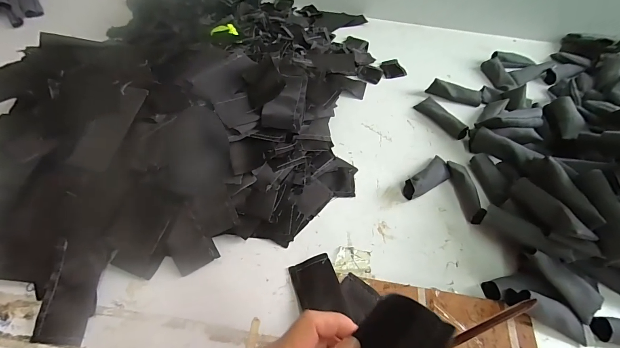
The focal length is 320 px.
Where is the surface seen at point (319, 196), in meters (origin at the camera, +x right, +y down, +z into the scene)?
(0.014, 0.035, 0.482)

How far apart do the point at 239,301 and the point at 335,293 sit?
0.391 ft

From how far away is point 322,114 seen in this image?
50.7cm

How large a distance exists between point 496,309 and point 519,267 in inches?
3.17

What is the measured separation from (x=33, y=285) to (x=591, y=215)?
67.7cm

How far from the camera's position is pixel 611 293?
0.427 meters

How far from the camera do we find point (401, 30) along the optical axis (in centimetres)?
75.9

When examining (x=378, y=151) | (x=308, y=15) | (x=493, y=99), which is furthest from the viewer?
(x=308, y=15)

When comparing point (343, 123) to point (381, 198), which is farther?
point (343, 123)

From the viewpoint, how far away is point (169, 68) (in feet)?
1.472

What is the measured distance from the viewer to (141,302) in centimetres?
38.7

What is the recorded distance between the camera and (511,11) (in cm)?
82.5

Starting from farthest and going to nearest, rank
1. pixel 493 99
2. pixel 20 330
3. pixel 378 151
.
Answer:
pixel 493 99 > pixel 378 151 > pixel 20 330

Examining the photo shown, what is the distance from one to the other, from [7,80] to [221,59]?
0.322m

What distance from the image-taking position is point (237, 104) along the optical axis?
0.435 metres

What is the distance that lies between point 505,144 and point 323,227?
328 mm

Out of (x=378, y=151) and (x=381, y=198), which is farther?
(x=378, y=151)

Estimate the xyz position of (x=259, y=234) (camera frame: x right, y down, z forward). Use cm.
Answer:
(-7.1, 8.5, 44.3)

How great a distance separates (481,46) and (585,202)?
1.628 feet

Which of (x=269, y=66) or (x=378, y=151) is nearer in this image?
(x=269, y=66)

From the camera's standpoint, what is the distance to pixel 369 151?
551mm

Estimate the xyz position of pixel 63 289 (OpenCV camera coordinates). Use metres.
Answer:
(-0.291, 0.136, 0.373)

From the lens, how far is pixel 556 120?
1.798 feet
